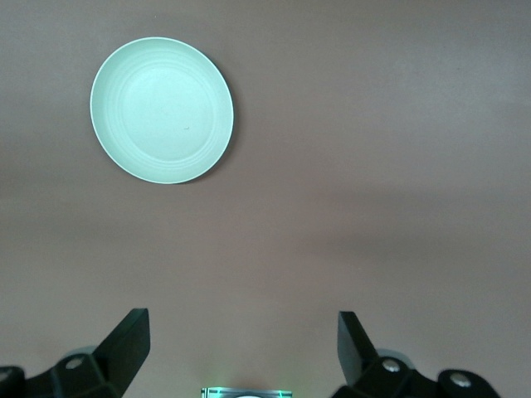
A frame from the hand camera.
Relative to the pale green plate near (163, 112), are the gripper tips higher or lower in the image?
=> lower
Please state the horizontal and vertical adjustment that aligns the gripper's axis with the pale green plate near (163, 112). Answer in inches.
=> 6.2 to the left, then 6.3 up
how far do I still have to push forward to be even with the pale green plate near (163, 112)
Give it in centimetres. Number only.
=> 38.5
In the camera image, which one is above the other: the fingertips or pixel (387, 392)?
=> the fingertips
